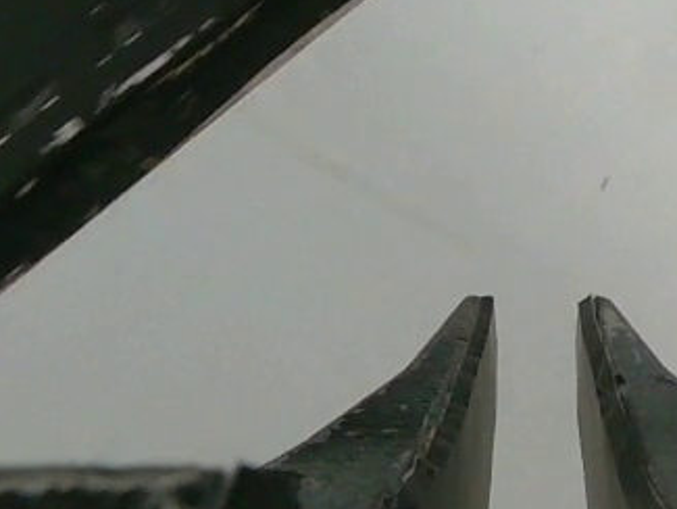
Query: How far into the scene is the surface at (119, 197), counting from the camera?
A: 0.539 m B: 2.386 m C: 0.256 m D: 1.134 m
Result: C: 0.256 m
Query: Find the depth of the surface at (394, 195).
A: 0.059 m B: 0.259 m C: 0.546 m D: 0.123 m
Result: B: 0.259 m
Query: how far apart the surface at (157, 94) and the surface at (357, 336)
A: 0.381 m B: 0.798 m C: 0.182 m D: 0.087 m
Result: D: 0.087 m
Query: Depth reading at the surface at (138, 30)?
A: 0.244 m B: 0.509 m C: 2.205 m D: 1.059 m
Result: A: 0.244 m
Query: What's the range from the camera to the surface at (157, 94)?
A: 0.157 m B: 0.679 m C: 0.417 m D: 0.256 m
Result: D: 0.256 m
